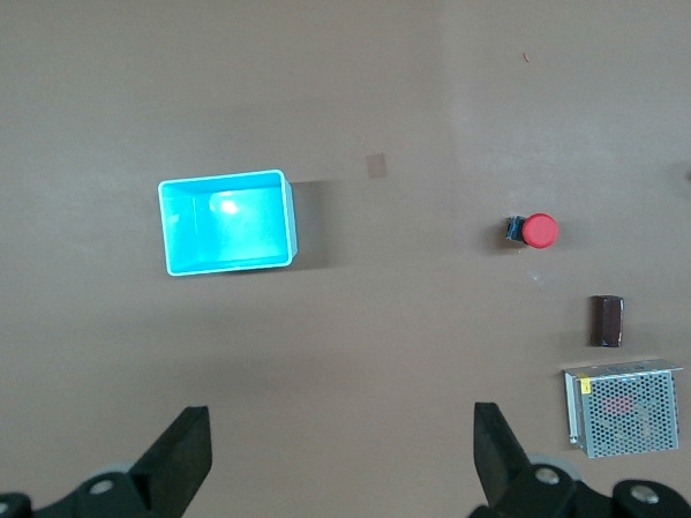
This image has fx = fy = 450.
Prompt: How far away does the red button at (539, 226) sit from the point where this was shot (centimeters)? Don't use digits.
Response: forty-nine centimetres

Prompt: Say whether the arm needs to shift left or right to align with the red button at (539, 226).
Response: right

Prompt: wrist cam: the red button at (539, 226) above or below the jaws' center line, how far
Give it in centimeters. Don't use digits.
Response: five centimetres up

